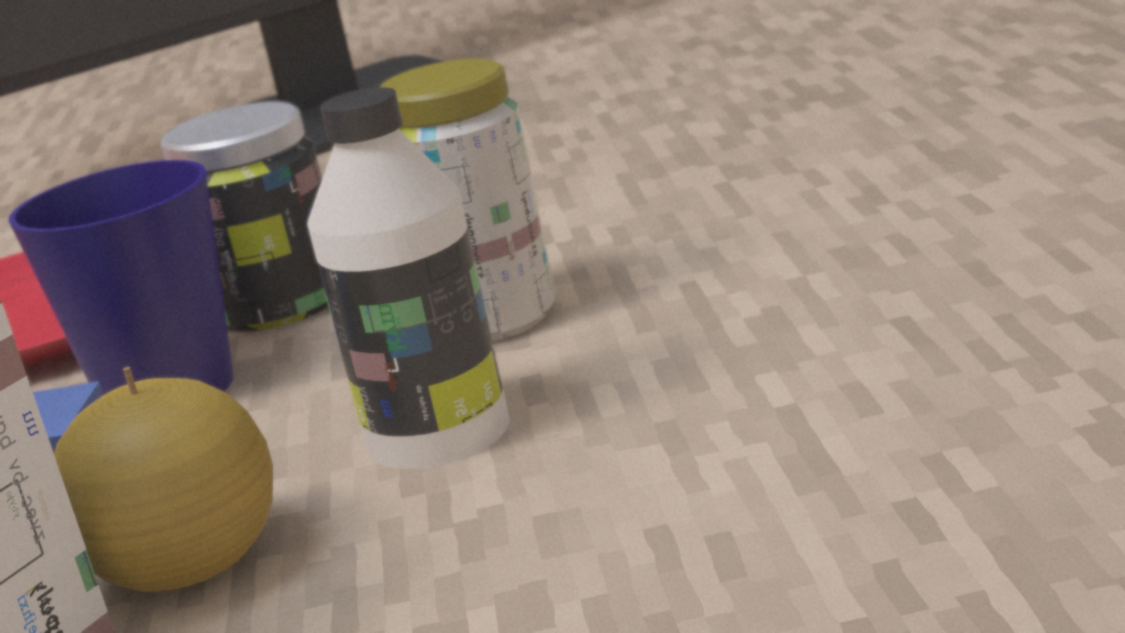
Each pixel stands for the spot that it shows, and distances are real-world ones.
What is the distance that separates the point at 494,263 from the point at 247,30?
922mm

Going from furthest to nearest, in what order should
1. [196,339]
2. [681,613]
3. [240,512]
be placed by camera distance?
[196,339], [240,512], [681,613]

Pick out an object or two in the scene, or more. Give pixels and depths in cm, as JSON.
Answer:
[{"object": "jar", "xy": [258, 210], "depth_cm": 81.7}]

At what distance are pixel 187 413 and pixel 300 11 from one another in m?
0.66

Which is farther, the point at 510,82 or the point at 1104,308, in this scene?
the point at 510,82

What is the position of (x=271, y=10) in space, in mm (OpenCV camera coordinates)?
(-208, -218, 1175)

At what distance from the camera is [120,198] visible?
797 millimetres

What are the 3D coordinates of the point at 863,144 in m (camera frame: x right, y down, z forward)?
(0.172, -0.099, 0.943)

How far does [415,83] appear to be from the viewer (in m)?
0.75

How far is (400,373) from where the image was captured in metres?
0.65

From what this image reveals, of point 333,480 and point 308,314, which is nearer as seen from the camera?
point 333,480

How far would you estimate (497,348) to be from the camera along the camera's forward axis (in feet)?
2.52

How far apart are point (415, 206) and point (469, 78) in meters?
0.13

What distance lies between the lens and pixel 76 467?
0.58m

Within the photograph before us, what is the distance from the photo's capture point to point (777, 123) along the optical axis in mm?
1009

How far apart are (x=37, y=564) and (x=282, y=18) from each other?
707mm

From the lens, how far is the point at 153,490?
1.880 ft

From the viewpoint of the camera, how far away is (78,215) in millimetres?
790
